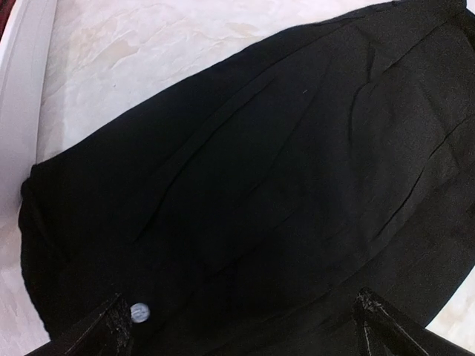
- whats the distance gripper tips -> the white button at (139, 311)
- 86 mm away.
